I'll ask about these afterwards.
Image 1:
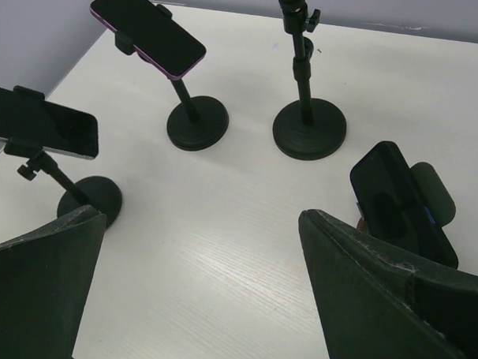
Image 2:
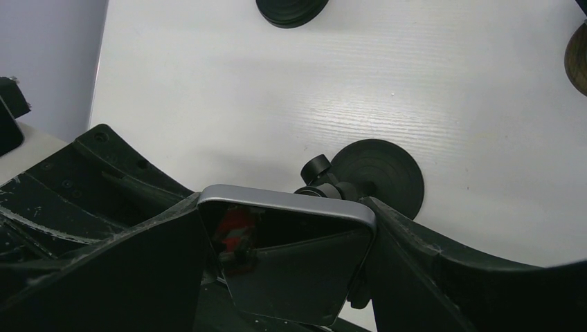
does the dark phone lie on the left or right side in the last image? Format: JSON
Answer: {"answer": "left"}
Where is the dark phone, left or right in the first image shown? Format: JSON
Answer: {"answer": "right"}
